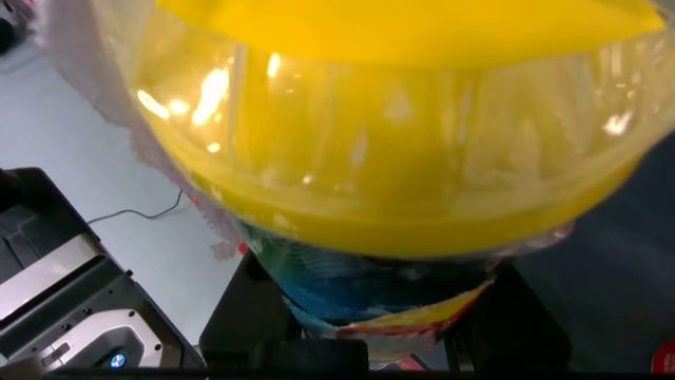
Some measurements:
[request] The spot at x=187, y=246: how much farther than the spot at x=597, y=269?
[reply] 111.6 centimetres
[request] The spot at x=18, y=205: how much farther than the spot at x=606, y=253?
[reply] 23.6 centimetres
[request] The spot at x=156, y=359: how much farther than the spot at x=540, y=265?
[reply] 12.0 centimetres
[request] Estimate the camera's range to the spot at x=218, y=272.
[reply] 130.3 centimetres
